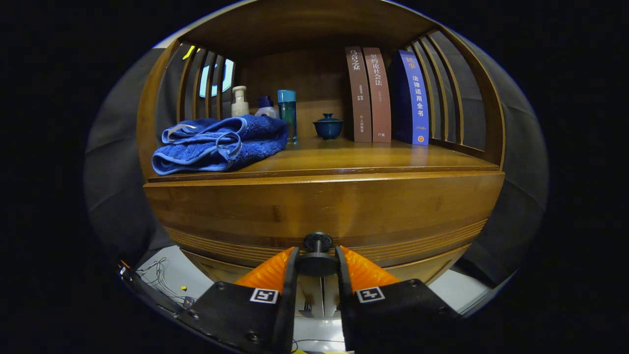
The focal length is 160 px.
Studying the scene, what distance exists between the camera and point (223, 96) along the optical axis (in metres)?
0.33

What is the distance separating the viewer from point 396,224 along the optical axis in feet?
0.43

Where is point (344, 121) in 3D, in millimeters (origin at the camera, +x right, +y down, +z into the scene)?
(77, -203, 425)

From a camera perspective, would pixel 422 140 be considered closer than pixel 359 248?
No

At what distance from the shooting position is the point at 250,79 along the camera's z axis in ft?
1.22

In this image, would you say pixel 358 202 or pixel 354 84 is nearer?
pixel 358 202

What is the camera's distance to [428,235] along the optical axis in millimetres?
135

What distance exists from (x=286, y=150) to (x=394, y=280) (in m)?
0.23

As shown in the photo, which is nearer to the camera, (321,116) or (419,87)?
(419,87)

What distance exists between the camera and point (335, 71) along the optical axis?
14.06 inches

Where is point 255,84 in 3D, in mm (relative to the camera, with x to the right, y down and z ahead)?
(-194, -355, 381)

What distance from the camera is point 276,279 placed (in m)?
0.08

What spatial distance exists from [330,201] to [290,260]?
6.0 centimetres

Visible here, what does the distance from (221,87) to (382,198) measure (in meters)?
0.48

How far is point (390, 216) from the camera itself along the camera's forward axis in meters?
0.13

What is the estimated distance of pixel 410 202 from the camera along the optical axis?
0.12 meters

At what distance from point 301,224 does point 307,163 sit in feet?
0.21
